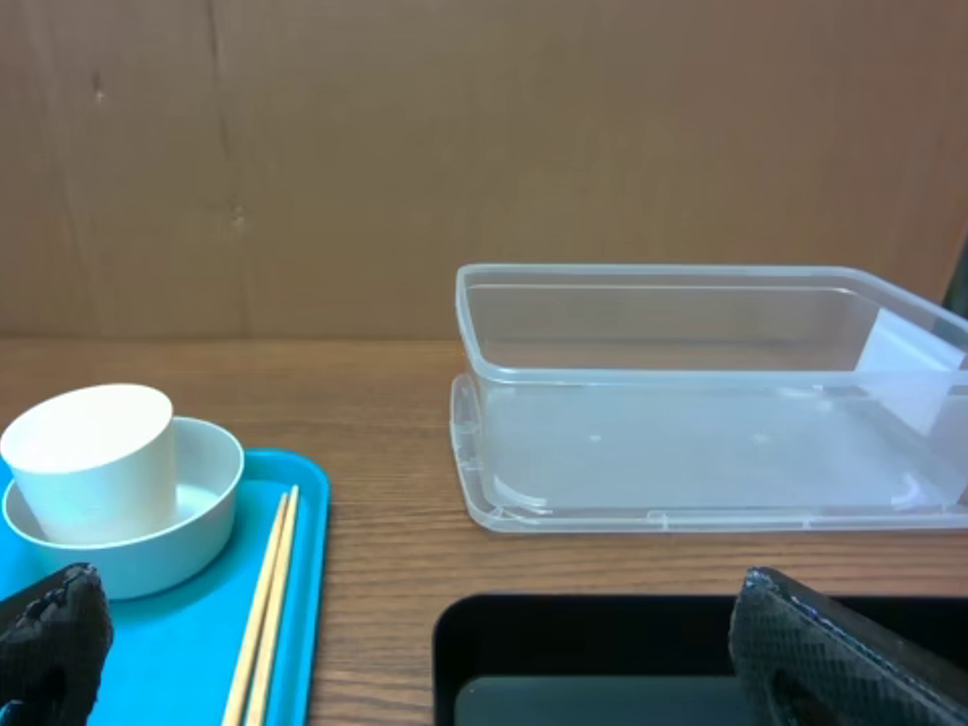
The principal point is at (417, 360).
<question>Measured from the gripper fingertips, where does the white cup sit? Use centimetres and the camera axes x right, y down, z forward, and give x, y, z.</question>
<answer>(-15.9, 0.7, 21.8)</answer>
